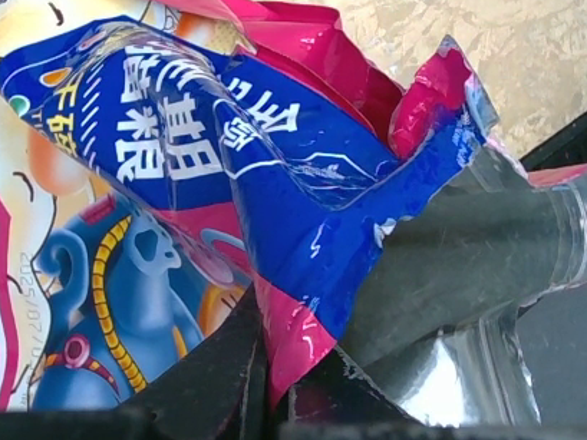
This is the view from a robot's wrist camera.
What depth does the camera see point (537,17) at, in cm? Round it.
It's roughly 54 centimeters from the lens.

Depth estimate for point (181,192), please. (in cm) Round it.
It's 13 centimeters away.

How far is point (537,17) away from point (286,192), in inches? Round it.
20 inches or so.

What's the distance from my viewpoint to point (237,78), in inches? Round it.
Estimated at 6 inches.

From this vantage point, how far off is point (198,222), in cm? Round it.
It's about 13 centimeters away.

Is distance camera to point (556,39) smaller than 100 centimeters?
yes

